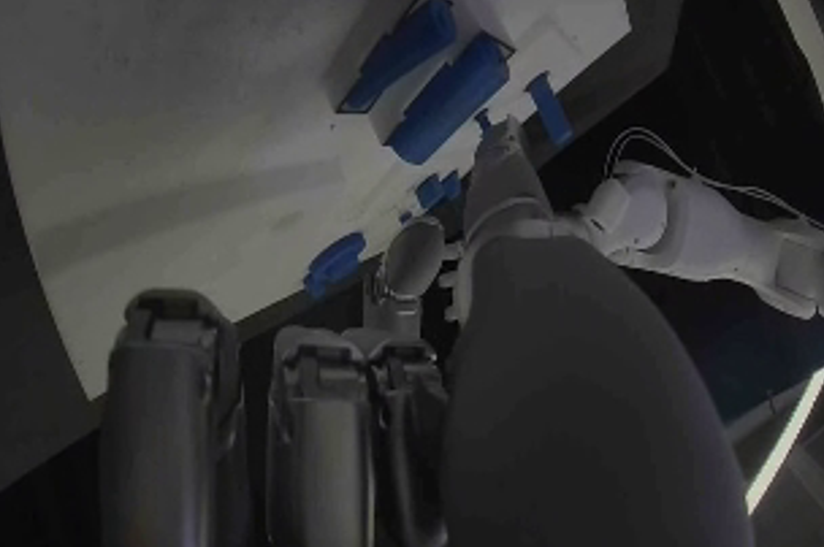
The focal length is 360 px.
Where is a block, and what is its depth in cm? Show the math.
Position in the image: (456, 93)
Edges: (397, 152), (502, 47)
Size in the image = √((502 - 397)² + (152 - 47)²) = 148 px
Real size ≈ 6.6 cm
Distance from the camera = focal length · real size / size in the image = 360 · 6.6 / 148 = 16.1 cm
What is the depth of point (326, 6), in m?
0.108
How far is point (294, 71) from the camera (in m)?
0.124
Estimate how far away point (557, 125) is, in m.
0.256
